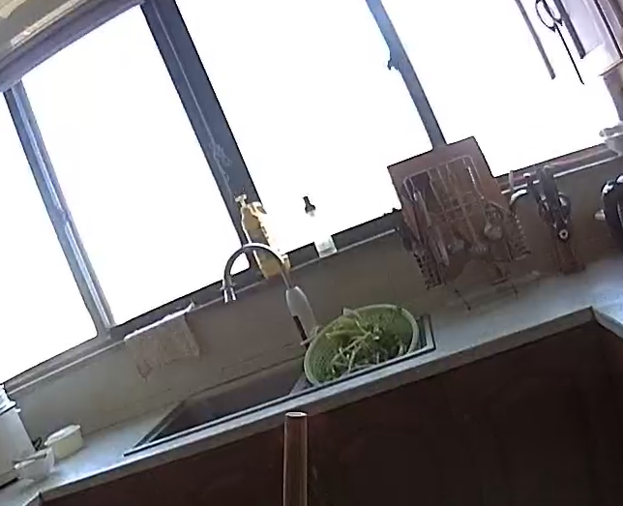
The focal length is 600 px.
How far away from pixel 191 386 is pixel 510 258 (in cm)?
104.9

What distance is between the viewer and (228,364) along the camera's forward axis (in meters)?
1.82

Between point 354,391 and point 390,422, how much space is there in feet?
0.33

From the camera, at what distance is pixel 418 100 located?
74.01 inches

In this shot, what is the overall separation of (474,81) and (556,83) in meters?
0.29

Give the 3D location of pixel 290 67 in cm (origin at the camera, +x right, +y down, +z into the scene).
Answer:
(-6.4, -63.5, 195.5)

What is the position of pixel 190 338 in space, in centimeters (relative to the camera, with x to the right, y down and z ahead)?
(-38.0, 26.1, 183.0)

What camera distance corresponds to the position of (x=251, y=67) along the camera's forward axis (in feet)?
6.48

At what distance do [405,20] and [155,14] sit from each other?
2.833 ft

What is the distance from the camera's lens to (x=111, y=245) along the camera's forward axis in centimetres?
209.8

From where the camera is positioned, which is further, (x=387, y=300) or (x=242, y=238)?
(x=242, y=238)

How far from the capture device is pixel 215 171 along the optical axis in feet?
6.53

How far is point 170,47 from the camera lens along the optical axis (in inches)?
78.86

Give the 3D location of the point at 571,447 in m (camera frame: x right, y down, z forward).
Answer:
(0.567, 0.391, 1.150)

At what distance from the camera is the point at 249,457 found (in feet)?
4.14

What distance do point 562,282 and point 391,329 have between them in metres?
0.45

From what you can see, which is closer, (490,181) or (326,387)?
(326,387)

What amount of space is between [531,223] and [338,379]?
67.9 cm

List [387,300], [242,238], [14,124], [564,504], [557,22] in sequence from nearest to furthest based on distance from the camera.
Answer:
[564,504] < [557,22] < [387,300] < [242,238] < [14,124]

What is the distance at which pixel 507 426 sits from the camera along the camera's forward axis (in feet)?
3.84

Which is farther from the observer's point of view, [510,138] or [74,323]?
[74,323]

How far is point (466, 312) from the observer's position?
1.47 m

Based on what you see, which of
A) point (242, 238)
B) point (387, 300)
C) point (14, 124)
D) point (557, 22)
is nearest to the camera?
point (557, 22)
